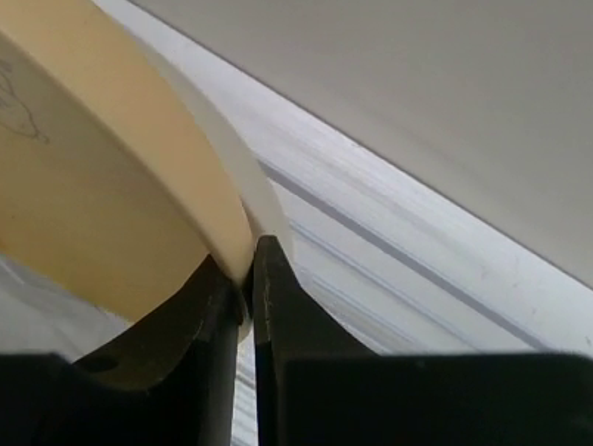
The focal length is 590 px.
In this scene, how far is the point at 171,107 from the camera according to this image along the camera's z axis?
10.7 centimetres

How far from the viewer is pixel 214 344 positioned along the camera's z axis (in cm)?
8.3

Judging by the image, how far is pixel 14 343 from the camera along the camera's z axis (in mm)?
303

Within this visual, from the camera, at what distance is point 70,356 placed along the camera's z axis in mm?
311

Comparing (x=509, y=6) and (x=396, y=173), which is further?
(x=396, y=173)

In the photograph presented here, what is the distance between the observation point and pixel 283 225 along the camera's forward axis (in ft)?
1.197

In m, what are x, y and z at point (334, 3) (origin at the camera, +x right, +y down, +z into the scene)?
(0.020, -0.116, 0.301)

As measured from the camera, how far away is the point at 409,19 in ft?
0.953

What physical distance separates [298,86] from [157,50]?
0.096 metres

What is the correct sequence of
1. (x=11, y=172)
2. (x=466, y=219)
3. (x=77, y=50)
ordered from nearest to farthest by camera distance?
(x=77, y=50) → (x=11, y=172) → (x=466, y=219)

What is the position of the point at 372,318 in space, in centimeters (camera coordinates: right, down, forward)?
(4.7, 5.9, 37.1)

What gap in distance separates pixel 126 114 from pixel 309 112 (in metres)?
0.304

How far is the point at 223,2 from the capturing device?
0.337 m

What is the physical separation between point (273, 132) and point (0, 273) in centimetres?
18.4

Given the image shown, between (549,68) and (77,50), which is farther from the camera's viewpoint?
(549,68)

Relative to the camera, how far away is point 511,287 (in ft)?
1.346

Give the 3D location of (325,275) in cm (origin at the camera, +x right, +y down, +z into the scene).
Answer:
(1.7, 3.2, 36.9)

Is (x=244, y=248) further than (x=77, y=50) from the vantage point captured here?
Yes

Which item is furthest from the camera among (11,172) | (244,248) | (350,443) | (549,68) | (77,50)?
(549,68)

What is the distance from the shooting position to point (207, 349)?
0.271 ft

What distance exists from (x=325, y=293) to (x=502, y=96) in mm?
154

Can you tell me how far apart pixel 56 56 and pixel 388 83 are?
0.272 m

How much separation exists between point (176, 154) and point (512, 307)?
0.350 m
